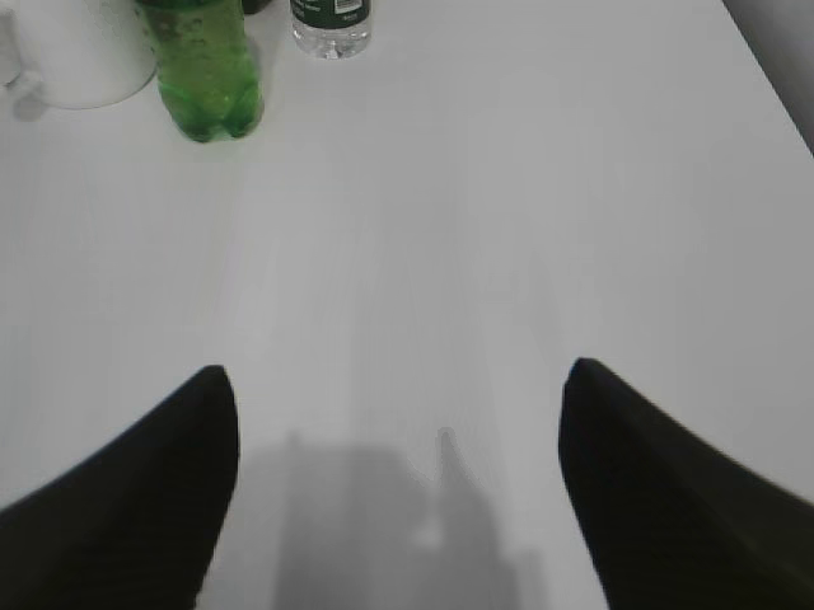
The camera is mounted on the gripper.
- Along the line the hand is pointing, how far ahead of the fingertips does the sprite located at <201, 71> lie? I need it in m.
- 0.270 metres
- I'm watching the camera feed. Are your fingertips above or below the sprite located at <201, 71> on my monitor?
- below
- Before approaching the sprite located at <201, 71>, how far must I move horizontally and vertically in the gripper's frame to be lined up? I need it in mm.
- 107 millimetres to the left, then 35 millimetres up
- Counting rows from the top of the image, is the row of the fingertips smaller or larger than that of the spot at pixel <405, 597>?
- smaller
